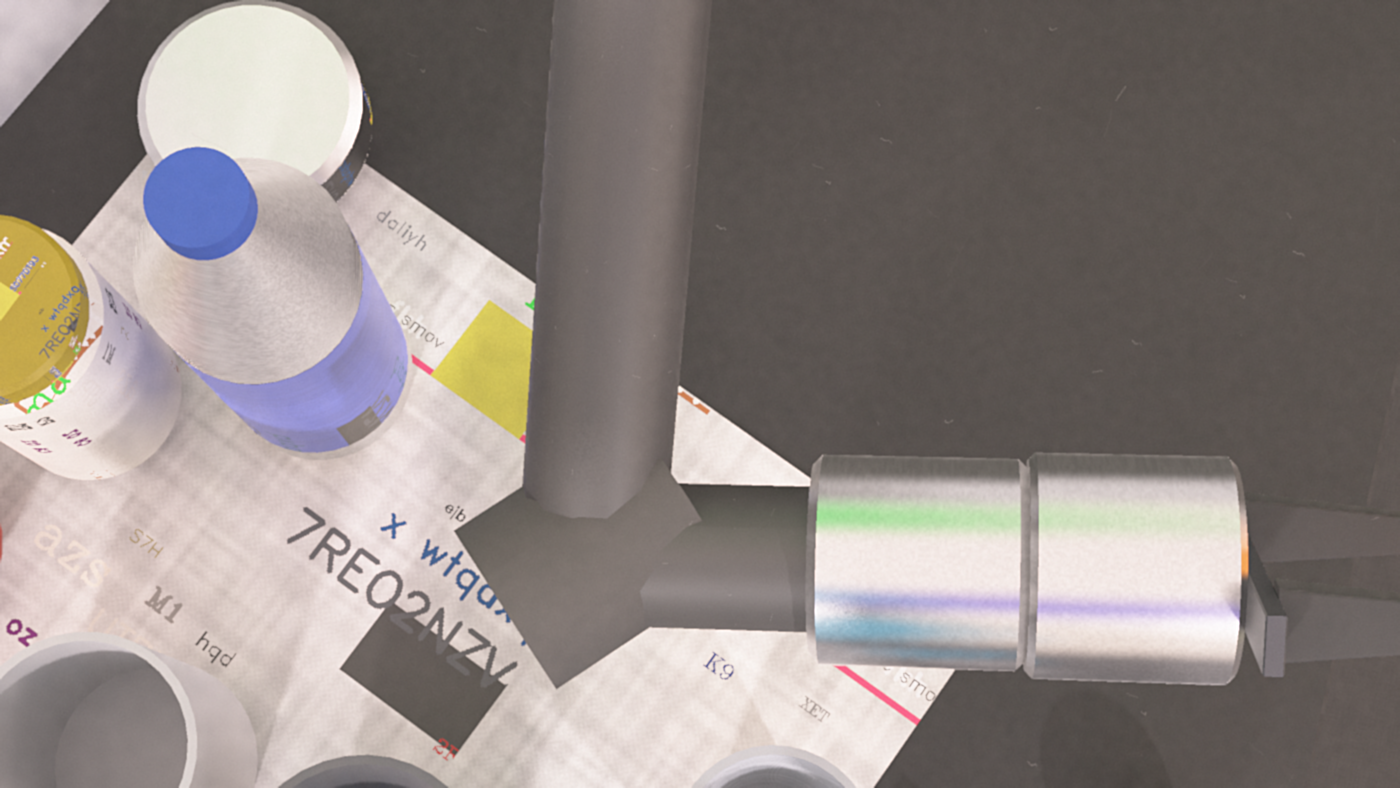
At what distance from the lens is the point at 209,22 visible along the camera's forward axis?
2.616ft

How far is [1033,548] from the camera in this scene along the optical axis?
0.615 metres

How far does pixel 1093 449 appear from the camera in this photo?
80.1 centimetres

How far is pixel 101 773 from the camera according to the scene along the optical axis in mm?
766

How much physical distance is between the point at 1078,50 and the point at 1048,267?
0.091 m

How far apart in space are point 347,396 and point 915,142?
0.828ft

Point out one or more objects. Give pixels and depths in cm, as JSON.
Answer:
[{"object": "can", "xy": [259, 92], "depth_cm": 79.1}]

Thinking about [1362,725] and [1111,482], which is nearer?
[1111,482]

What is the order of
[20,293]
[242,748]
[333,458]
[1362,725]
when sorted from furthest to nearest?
1. [1362,725]
2. [333,458]
3. [242,748]
4. [20,293]

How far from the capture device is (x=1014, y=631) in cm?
62.1

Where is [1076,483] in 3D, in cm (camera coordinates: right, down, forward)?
(11.2, 2.7, 62.3)

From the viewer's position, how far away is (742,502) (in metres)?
0.643

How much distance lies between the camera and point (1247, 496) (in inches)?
26.75

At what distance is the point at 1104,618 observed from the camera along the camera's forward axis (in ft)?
2.010

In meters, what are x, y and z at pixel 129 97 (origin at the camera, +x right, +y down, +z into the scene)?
(-0.226, -0.117, 0.829)

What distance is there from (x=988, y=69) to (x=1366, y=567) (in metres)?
0.851

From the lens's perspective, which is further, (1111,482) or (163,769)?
(163,769)

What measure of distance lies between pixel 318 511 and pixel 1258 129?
39.7cm
